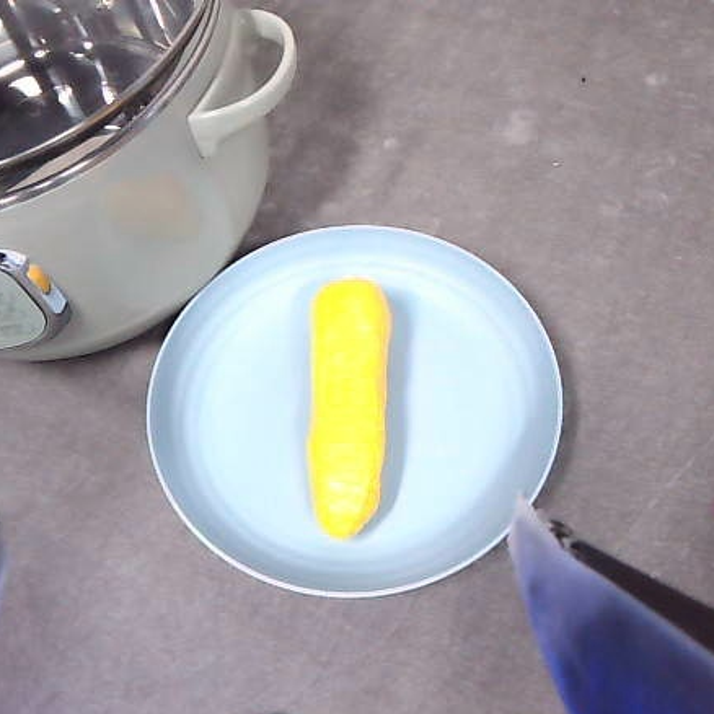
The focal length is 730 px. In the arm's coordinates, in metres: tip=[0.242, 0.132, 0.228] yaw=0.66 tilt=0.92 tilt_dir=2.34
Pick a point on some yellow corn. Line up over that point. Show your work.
Yellow corn: pixel (351, 308)
Spot straight below the gripper: (332, 706)
Offset right in the image ≈ 0.020 m
Offset up in the image ≈ 0.173 m
Image right, in the arm's axes = (cos(yaw), sin(yaw)) = (cos(0.66), sin(0.66)) = (0.790, 0.613)
Image up, in the arm's axes = (-sin(yaw), cos(yaw)) = (-0.613, 0.790)
Move = offset right · image right + offset up · image up = 0.020 · (0.790, 0.613) + 0.173 · (-0.613, 0.790) = (-0.090, 0.149) m
Target = tip + move = (0.242, 0.132) + (-0.090, 0.149) = (0.152, 0.281) m
Distance to move = √((-0.090)² + 0.149²) = 0.174 m
Lined up before the move (within 0.02 m)? 0.174 ≥ 0.02, so no
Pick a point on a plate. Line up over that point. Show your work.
Plate: pixel (473, 411)
Spot straight below the gripper: (332, 706)
Offset right in the image ≈ 0.076 m
Offset up in the image ≈ 0.131 m
Image right, in the arm's axes = (cos(yaw), sin(yaw)) = (cos(0.66), sin(0.66)) = (0.790, 0.613)
Image up, in the arm's axes = (-sin(yaw), cos(yaw)) = (-0.613, 0.790)
Move = offset right · image right + offset up · image up = 0.076 · (0.790, 0.613) + 0.131 · (-0.613, 0.790) = (-0.020, 0.150) m
Target = tip + move = (0.242, 0.132) + (-0.020, 0.150) = (0.222, 0.282) m
Distance to move = √((-0.020)² + 0.150²) = 0.151 m
Lined up before the move (within 0.02 m)? 0.151 ≥ 0.02, so no
